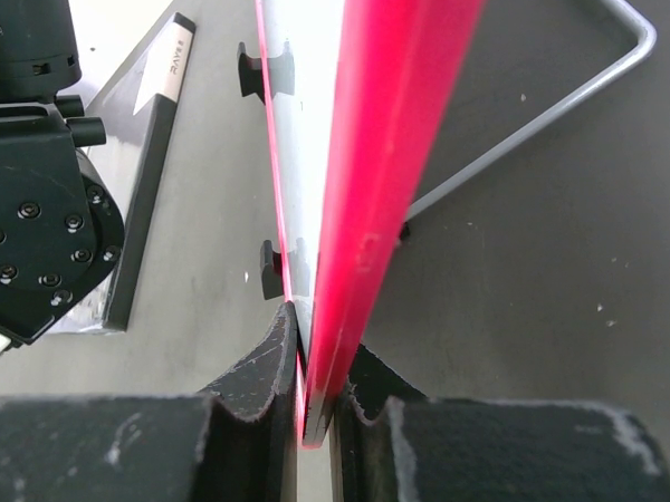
**Question:** What's the camera depth reading for the point at (41, 372)? Reply in plain English.
**Answer:** It's roughly 0.467 m from the lens.

**Question:** Taking depth into account, what's the distance between the point at (153, 250) and the point at (83, 382)? Reply in plain English.
**Answer:** Around 0.141 m, point to point.

**Question:** Compute the depth of the point at (153, 250) in camera coordinates. Reply in plain English.
**Answer:** Close to 0.353 m.

